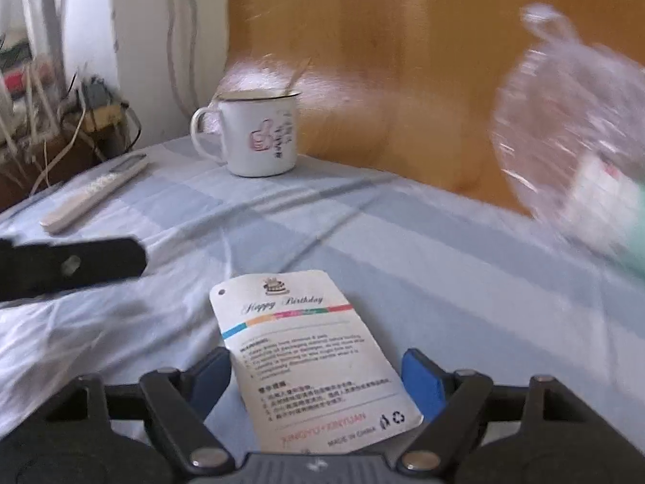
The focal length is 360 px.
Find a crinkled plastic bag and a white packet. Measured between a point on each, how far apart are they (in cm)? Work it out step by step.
Crinkled plastic bag: at (596, 146), depth ≈ 22.4 cm
White packet: at (318, 385), depth ≈ 13.3 cm
Offset in the image plane ≈ 28.6 cm
Depth offset = 22.4 - 13.3 = 9.1 cm
Distance = √(offset in the image plane² + depth offset²) = √(28.6² + 9.1²) = 30.0 cm
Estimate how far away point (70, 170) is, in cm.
52.8
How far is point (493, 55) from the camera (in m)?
0.298
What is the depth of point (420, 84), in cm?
37.3
